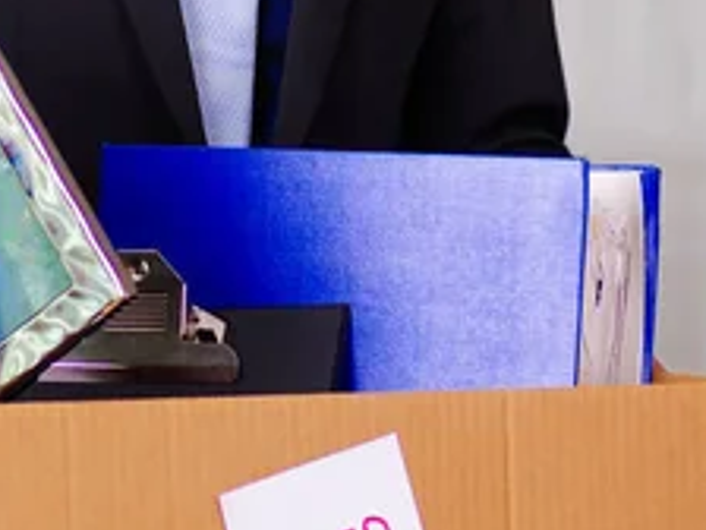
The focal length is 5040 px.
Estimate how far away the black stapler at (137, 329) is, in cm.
214.7
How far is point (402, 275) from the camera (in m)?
2.212
